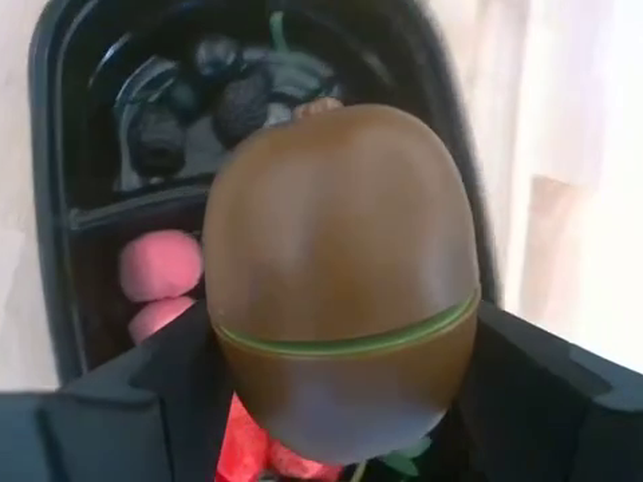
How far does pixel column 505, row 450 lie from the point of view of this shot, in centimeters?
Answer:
7.5 centimeters
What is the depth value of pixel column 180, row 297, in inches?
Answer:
5.6 inches
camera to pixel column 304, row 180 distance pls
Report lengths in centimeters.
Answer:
6.8 centimeters
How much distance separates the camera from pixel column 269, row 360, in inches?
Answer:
2.7 inches
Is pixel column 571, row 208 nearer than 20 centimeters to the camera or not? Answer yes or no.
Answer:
No
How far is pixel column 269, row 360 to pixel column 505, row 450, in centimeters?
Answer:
4.3 centimeters
